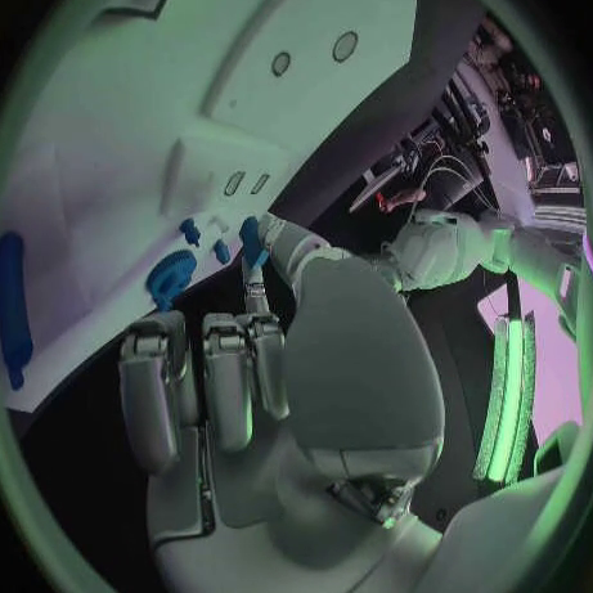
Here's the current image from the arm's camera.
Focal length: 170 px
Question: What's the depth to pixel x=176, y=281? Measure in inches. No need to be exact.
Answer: 6 in

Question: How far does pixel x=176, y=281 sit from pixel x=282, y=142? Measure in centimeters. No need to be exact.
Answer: 16 cm

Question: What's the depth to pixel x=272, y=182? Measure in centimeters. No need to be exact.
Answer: 18 cm

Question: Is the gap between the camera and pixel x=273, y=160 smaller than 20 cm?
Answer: yes

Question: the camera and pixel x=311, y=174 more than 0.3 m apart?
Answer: no

